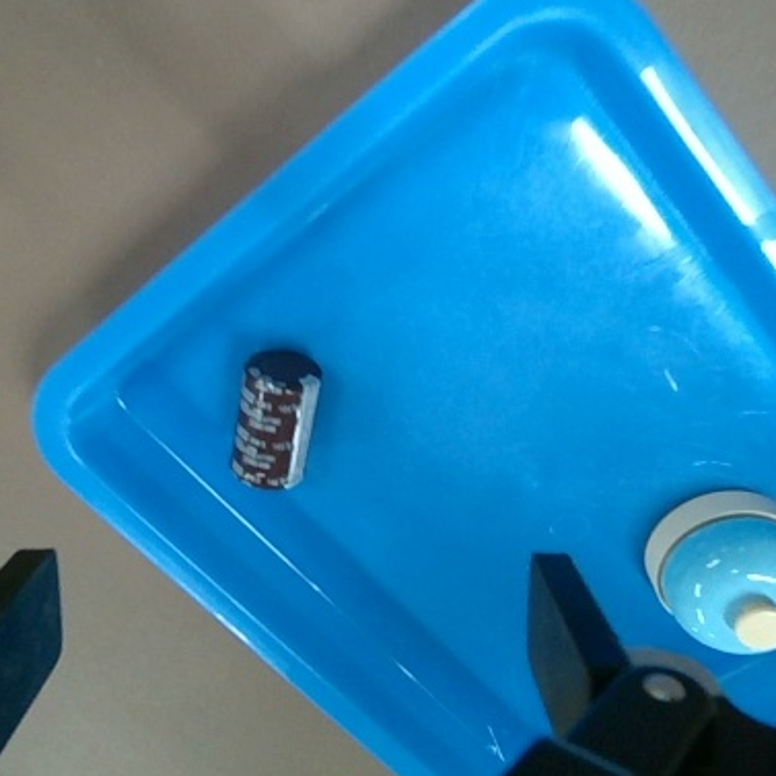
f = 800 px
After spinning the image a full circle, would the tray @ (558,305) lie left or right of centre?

right

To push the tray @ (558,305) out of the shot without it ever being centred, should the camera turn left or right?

left

